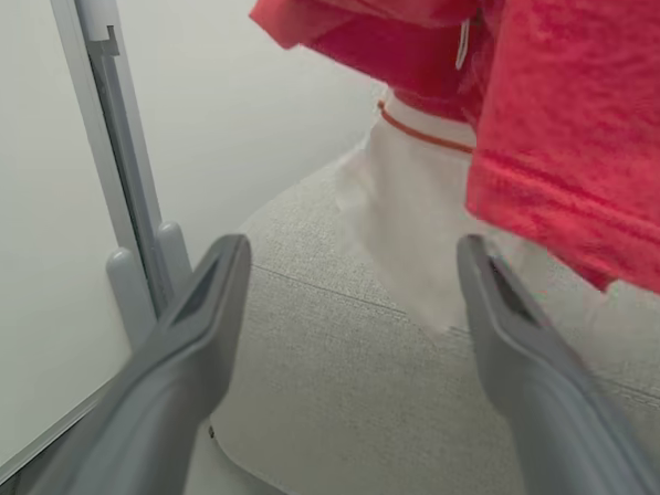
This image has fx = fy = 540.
Does point (7, 14) fall at a range of less than 1000 mm from the camera? Yes
Estimate how far from the lens point (415, 484) is. Answer in a sentence. In this image, the depth of point (415, 484) is roughly 402 mm.
Which is nearer in depth, point (0, 55) or point (112, 46)? Answer in a sentence. Weighing point (0, 55) against point (112, 46) for camera distance, the nearer is point (0, 55).
Point (270, 385) further away than point (153, 237)? No
what is distance of point (79, 361) to the camera
Answer in a sentence. From the viewpoint of this photo, point (79, 361) is 695 mm away.
